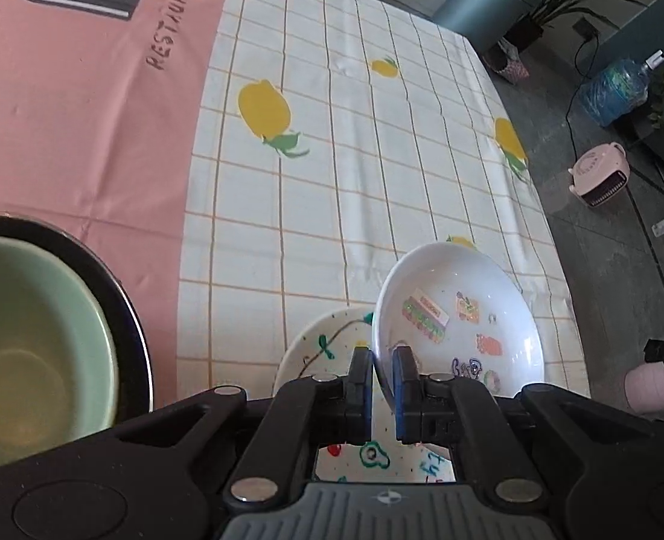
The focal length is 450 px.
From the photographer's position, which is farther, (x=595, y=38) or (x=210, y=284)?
(x=595, y=38)

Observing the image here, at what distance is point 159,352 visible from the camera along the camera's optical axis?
0.766ft

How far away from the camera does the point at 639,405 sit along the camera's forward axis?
3.614ft

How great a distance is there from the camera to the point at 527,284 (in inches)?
16.47

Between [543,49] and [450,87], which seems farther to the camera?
[543,49]

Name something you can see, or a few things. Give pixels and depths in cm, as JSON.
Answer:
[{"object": "checked lemon tablecloth", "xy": [362, 101], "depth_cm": 41.2}, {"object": "fruit plate", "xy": [318, 344], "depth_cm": 27.1}, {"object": "pink heater", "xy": [600, 173], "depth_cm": 138.6}, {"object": "dark bowl", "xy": [127, 308], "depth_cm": 14.5}]

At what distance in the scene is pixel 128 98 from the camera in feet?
0.935

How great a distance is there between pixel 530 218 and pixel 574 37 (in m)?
2.027

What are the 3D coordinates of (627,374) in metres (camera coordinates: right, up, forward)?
(0.929, -0.349, 1.188)

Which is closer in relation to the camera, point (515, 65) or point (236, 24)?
point (236, 24)

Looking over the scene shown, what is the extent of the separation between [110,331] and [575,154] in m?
1.961

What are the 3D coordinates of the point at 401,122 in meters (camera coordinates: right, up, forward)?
(0.068, 0.147, 0.429)

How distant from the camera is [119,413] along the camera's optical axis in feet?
0.420

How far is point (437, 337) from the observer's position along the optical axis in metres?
0.173

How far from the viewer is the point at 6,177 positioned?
0.219 metres

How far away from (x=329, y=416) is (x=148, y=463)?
0.148 feet

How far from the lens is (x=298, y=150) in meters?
0.346

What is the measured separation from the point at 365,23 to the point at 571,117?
1.807 metres
